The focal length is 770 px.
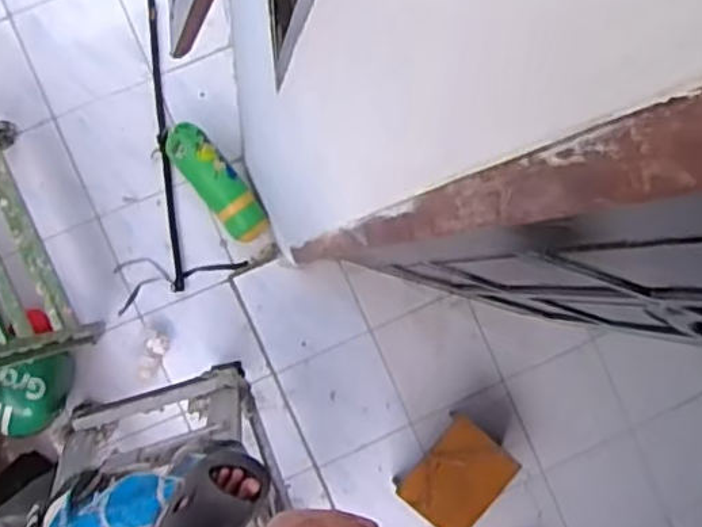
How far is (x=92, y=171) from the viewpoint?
208.2 cm

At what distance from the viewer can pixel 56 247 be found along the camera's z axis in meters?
2.00

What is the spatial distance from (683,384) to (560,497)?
19.38 inches

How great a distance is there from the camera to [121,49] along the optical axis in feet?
6.96

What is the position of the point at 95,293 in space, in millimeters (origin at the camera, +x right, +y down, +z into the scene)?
(-702, 82, 2045)

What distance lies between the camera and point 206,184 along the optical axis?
208.2 cm

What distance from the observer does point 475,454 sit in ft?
6.75

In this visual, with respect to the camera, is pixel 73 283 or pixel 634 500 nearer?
pixel 73 283

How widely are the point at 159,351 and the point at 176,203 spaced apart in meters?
0.42

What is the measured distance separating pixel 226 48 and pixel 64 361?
96.7 cm

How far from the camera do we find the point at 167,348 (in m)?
2.11

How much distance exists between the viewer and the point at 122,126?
2.11 meters

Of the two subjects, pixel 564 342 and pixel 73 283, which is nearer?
pixel 73 283

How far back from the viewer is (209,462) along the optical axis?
113.9 centimetres

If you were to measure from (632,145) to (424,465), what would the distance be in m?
1.73

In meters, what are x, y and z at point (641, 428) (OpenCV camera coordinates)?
(0.841, 0.487, 2.315)

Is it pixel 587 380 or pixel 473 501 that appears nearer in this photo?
pixel 473 501

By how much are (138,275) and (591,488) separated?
1.44 metres

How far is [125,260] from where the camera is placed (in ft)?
6.85

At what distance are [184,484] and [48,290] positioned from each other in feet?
3.09

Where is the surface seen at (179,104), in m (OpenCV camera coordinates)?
(-0.484, -0.442, 2.138)
